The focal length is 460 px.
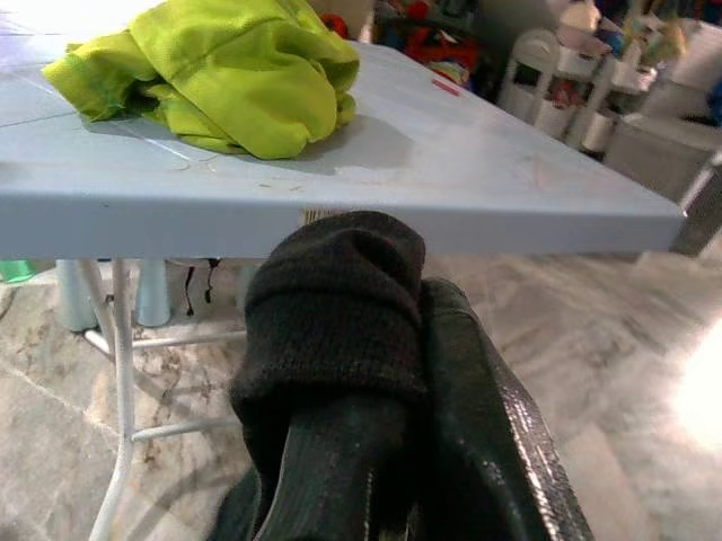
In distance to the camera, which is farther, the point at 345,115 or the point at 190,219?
the point at 345,115

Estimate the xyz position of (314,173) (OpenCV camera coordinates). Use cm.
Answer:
(-3.3, -6.5, 31.0)

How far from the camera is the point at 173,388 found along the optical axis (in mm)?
1008

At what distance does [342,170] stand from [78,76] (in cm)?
17.8

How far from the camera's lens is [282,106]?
0.301 m

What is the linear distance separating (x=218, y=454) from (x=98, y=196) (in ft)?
2.641

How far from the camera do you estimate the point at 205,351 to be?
1.112m

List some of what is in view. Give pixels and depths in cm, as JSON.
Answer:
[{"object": "black cloth", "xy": [334, 292], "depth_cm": 6.6}]

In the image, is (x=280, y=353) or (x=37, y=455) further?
(x=37, y=455)

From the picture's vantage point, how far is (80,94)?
0.952ft

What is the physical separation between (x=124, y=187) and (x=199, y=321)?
3.278ft

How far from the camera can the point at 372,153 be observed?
14.70 inches

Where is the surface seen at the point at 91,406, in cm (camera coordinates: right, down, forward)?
(-56.1, 28.6, 93.4)

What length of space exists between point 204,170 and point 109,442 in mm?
830

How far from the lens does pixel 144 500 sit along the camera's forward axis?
0.814 meters

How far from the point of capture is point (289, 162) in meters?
0.317

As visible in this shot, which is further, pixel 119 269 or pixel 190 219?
pixel 119 269

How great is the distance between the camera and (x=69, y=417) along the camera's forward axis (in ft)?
2.974
